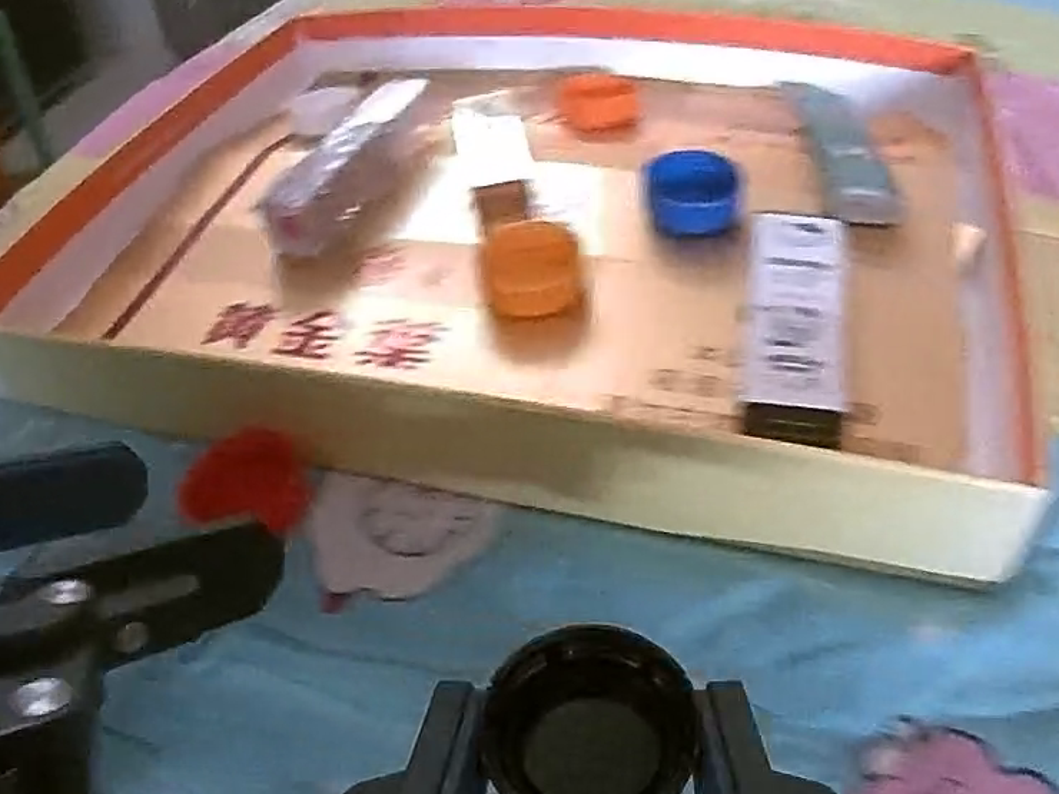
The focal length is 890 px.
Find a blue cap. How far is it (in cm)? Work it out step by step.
Position in the image: (687, 186)
Edges: (647, 193), (739, 193)
Size in the image = 739 - 647 = 92 px
True size ~ 2.8 cm
Depth = focal length * true size / size in the image = 890 * 2.8 / 92 = 27.1 cm
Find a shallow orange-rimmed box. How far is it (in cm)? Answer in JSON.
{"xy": [417, 386], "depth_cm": 17.4}
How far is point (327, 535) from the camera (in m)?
0.191
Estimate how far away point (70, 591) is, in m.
0.110
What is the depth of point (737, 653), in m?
0.165
